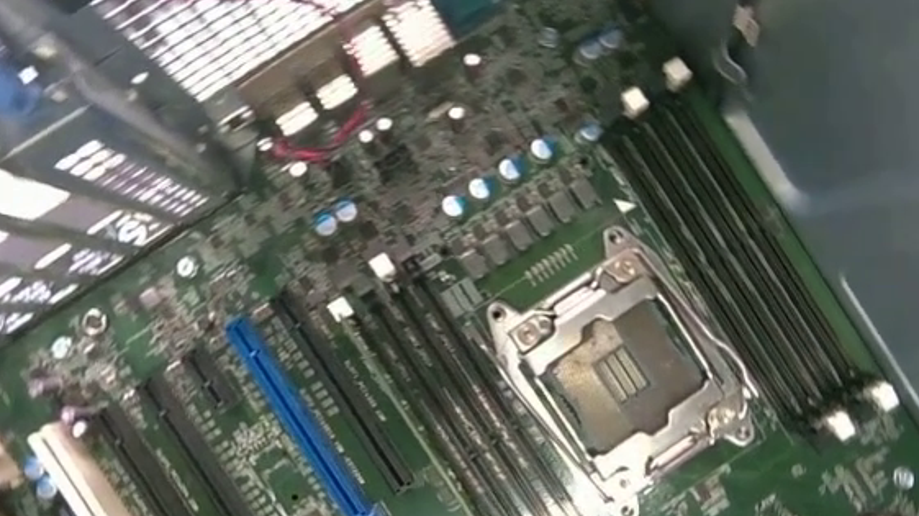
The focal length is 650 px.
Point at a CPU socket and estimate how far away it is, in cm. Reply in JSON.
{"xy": [616, 364], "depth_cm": 25.7}
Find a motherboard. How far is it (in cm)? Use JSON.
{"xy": [541, 315], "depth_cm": 25.5}
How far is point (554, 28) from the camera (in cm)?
25.9
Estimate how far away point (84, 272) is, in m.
0.238
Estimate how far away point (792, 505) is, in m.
0.261
